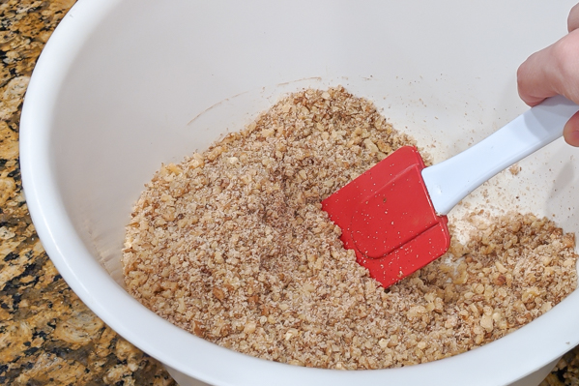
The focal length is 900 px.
> How far do you reckon the red silicone spatula at column 430, row 193 is from the white spatula handle at column 497, row 152?
4.4 cm or so.
> What's the distance between the point at column 219, row 175 and the point at column 376, row 334?
Roughly 13.3 cm.
> What is the distance between the point at column 1, row 45 and the point at column 53, row 109, measured point to point?
roughly 20.9 cm
